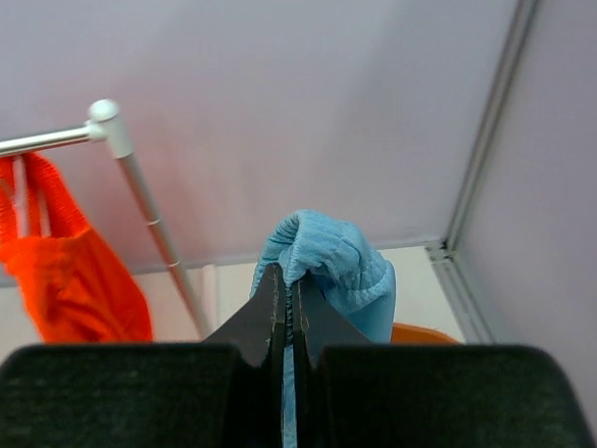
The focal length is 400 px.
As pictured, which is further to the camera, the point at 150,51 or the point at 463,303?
the point at 463,303

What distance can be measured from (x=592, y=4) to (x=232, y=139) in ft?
1.812

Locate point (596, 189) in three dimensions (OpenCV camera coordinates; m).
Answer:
(0.390, -0.045, 0.522)

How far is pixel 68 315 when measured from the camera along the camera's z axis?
416mm

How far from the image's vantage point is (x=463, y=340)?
76.8cm

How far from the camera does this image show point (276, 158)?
762mm

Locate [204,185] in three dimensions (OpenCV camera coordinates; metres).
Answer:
(-0.185, -0.077, 0.786)

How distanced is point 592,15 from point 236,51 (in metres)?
0.483

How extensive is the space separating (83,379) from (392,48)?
695 mm

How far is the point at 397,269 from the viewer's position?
892mm

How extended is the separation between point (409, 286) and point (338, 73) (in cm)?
46.5

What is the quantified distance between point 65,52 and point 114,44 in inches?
2.98

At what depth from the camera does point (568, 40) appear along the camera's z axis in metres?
0.543

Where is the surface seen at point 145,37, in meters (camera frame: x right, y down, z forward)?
(-0.229, -0.279, 0.587)

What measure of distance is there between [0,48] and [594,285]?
35.71 inches

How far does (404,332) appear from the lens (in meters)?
0.596

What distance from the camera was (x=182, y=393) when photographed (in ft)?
0.104

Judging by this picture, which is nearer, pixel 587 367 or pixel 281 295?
pixel 281 295

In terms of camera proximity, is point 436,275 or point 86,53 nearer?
point 86,53

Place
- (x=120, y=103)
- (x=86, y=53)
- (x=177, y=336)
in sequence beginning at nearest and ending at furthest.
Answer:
(x=86, y=53) < (x=120, y=103) < (x=177, y=336)

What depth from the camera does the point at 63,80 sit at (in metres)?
0.616

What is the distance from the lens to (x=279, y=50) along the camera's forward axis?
62.2cm

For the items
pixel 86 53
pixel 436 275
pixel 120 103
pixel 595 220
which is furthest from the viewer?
pixel 436 275
